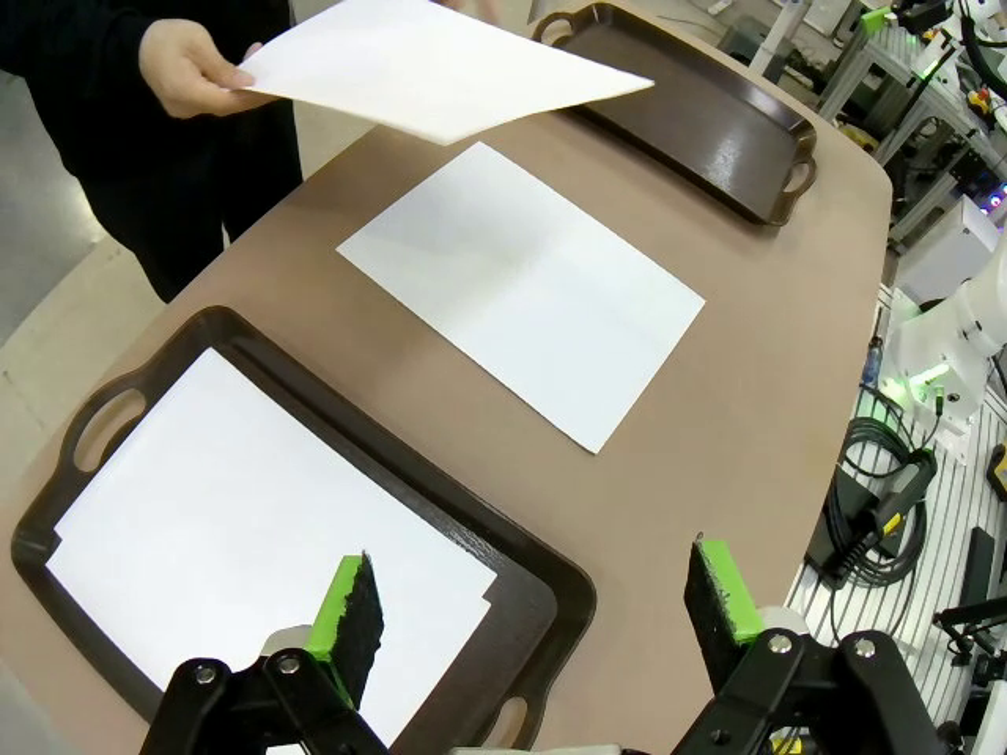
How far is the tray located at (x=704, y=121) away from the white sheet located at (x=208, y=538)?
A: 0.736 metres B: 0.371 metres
A
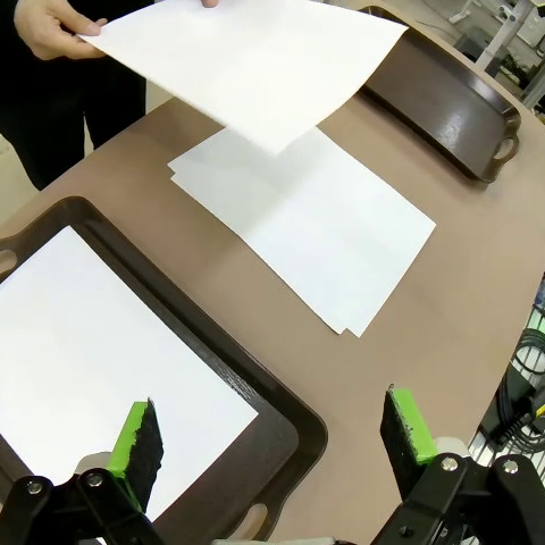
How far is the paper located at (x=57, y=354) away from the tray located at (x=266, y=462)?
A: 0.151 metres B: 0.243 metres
B
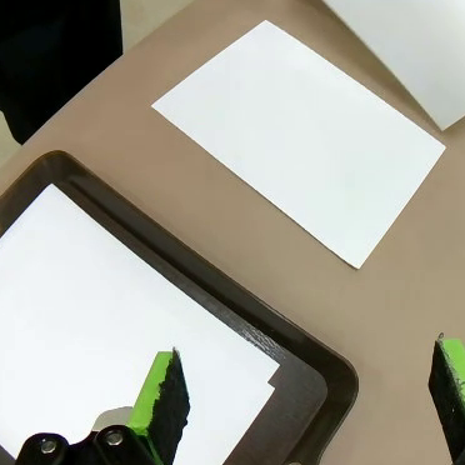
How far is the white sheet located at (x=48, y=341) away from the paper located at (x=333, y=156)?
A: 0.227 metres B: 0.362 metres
B
